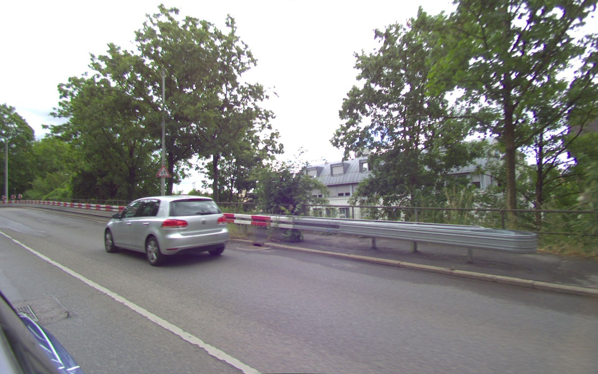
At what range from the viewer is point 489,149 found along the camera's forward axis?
1770 centimetres

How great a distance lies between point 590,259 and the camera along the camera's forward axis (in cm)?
602

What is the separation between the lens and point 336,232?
797 cm

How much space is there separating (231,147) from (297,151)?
7851 mm

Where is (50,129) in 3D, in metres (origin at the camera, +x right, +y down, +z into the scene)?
(-24.65, -5.57, 31.40)

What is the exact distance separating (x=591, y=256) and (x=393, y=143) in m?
14.5

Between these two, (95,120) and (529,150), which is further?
(95,120)

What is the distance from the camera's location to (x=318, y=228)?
328 inches

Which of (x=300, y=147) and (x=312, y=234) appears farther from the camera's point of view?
(x=300, y=147)

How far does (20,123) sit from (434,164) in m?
62.1

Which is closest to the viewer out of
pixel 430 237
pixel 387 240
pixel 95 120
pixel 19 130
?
pixel 430 237

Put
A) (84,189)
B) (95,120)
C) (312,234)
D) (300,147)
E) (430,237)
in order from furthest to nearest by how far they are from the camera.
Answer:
(84,189) > (95,120) > (300,147) > (312,234) > (430,237)

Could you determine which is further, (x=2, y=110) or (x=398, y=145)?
(x=2, y=110)

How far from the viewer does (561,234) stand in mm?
6620

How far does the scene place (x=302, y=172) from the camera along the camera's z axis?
38.2 ft

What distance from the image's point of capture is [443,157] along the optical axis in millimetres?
18655

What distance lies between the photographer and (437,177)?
68.1 ft

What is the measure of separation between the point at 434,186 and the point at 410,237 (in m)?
15.5

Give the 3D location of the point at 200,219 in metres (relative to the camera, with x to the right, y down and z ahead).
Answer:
(-1.68, 0.59, 5.57)

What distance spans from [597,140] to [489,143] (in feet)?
14.3

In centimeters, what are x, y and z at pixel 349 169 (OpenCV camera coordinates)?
(792, -233, 4488)

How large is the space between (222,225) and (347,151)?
15748 mm

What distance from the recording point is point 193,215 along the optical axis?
575 cm
